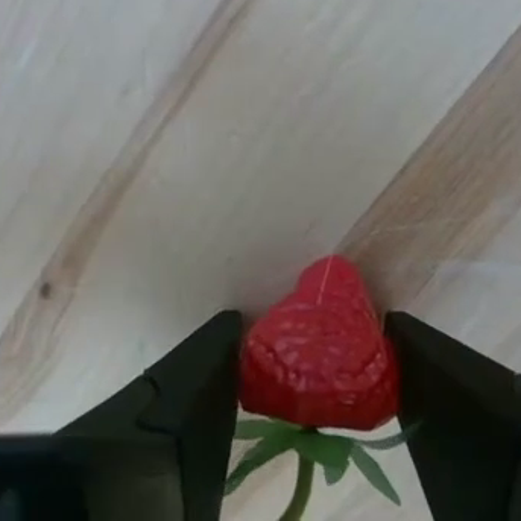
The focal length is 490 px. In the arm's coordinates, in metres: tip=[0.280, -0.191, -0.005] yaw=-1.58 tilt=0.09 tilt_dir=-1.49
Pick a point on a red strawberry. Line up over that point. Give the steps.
Red strawberry: at (318, 351)
Spot straight below the gripper: (318, 337)
Error right in the image ≈ -0.004 m
Error up in the image ≈ 0.009 m (as if seen from straight overhead; perspective puts the point's pixel below the landing spot)
Image right, in the arm's axes = (cos(yaw), sin(yaw)) = (cos(-1.58), sin(-1.58)) = (-0.009, -1.000)
Image up, in the arm's axes = (-sin(yaw), cos(yaw)) = (1.000, -0.009)
Move = error right · image right + error up · image up = -0.004 · (-0.009, -1.000) + 0.009 · (1.000, -0.009) = (0.009, 0.004) m
Target = tip + move = (0.280, -0.191) + (0.009, 0.004) = (0.289, -0.187) m
Length of the move = √(0.009² + 0.004²) = 0.010 m
Lined up to begin with (within 0.02 m)? 0.010 < 0.02, so yes
